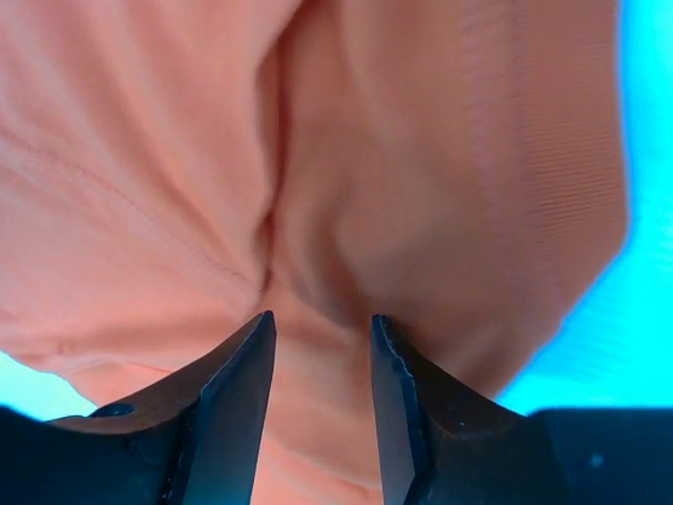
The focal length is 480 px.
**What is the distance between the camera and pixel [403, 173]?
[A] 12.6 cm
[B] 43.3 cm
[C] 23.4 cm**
[A] 12.6 cm

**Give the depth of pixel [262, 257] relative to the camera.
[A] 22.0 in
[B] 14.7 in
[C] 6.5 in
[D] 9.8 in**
[C] 6.5 in

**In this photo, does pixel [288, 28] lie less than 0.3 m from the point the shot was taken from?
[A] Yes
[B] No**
[A] Yes

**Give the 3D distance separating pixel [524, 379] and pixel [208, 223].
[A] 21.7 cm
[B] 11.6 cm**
[B] 11.6 cm

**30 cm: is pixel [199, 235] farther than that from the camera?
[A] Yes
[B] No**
[B] No

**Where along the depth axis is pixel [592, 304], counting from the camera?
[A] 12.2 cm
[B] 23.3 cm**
[A] 12.2 cm

